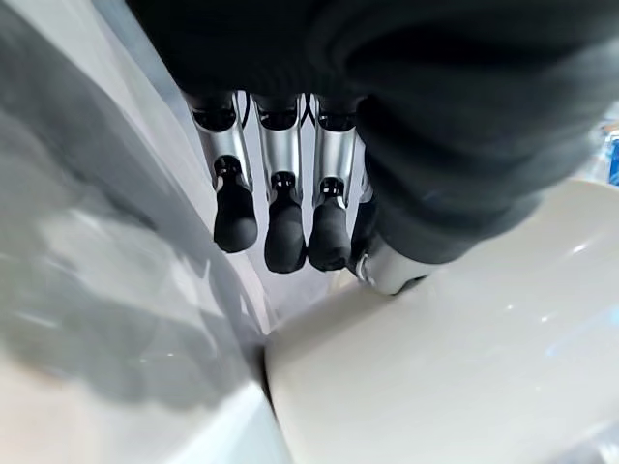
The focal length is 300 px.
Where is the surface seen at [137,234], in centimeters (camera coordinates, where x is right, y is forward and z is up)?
(-6.1, 10.4, 0.5)

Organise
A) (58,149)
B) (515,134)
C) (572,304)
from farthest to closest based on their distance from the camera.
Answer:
(572,304), (58,149), (515,134)

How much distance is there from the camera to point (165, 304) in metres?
0.10

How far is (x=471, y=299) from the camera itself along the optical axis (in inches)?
4.31

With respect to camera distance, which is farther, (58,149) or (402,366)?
(402,366)

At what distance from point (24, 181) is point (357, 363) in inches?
4.19

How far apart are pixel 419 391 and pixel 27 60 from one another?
0.514 ft

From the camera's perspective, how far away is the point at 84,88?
0.11 meters

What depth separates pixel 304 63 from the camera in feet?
0.22

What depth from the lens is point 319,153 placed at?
0.441ft

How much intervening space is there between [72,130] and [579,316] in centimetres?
17.6

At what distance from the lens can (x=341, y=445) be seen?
0.11 m

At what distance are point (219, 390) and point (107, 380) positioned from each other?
0.04 metres

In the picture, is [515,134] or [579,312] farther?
[579,312]

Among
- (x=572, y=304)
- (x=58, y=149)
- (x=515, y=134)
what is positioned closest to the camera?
(x=515, y=134)

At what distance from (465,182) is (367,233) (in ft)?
0.17

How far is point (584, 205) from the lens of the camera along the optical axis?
114 mm

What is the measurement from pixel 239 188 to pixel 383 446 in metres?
0.11

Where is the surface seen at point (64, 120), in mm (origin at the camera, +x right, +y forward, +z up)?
(-76, 91, 39)

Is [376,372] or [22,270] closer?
[22,270]

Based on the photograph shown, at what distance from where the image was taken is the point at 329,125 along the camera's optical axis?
0.13 metres

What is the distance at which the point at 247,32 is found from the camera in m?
0.06

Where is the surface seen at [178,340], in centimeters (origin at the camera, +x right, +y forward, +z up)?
(-4.3, 9.4, -2.8)
